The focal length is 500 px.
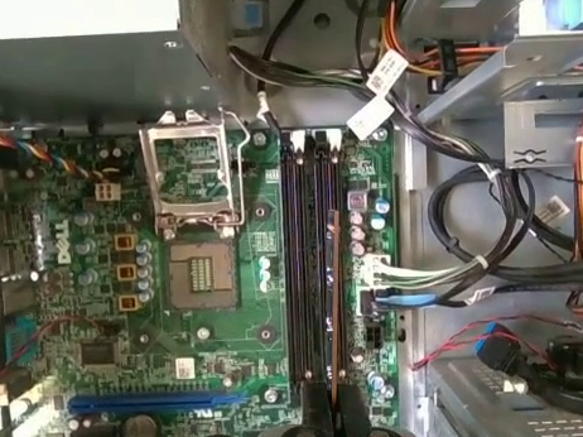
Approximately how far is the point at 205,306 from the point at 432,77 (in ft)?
0.629

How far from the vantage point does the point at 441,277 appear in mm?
250

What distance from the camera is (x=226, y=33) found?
27.7 cm

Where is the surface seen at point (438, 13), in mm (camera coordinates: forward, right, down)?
(252, 73, -102)

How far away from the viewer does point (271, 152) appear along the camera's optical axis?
0.300m

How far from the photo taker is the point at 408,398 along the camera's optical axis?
0.308m

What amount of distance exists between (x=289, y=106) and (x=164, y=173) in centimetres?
8.5

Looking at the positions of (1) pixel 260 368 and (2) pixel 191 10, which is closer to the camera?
(2) pixel 191 10

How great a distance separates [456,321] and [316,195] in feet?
0.392

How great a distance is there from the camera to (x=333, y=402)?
0.150 meters

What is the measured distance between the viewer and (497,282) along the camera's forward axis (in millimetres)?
308

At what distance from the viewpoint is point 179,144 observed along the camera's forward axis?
0.980 ft

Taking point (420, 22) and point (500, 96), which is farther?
point (420, 22)

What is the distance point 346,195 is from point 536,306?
14.1 cm

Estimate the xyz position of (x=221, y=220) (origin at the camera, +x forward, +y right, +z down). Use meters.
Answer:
(0.297, -0.042, 0.001)

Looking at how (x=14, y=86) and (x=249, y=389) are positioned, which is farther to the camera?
(x=249, y=389)

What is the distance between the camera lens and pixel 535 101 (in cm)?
25.5

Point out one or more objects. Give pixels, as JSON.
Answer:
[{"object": "ram", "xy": [333, 303]}]
